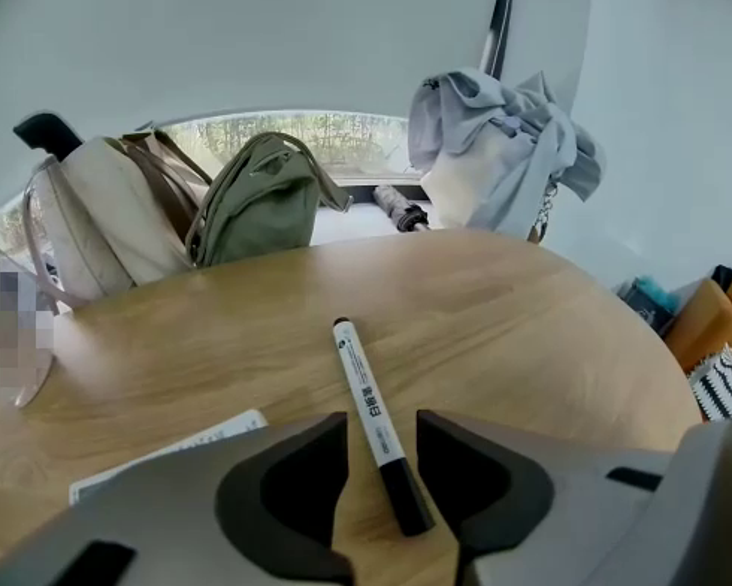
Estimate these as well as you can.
In camera coordinates, the spot at <253, 422> has a depth of 3.8 inches.
In camera coordinates, the spot at <226, 144> has a depth of 18.8 inches.
In camera coordinates, the spot at <365, 106> has a depth of 17.5 inches.
In camera coordinates, the spot at <531, 358> has a depth of 6.5 inches.
